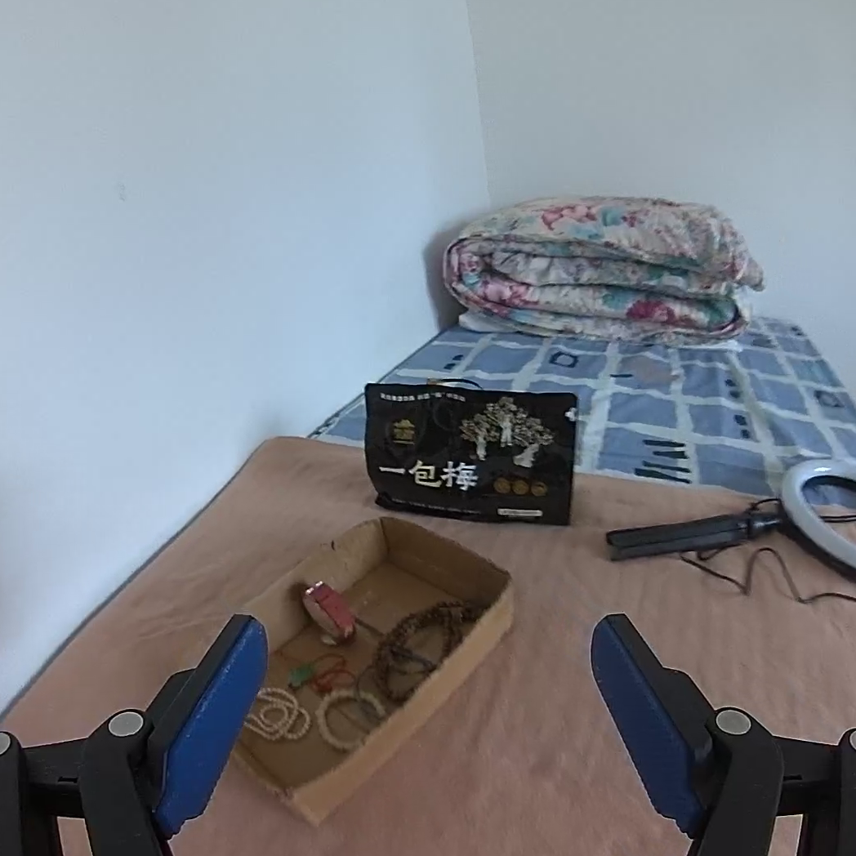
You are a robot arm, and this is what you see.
Prompt: What distance is the black snack bag from the camera at?
Response: Maybe 54.6 cm.

Prompt: I want to know how far the cardboard box is from the camera.
Response: It's roughly 51.1 cm from the lens.

Prompt: Quick check: width of the black snack bag?
Response: 14.6 cm wide.

Prompt: Looking at this picture, how long is the black snack bag?
Response: My estimate is 23.0 cm.

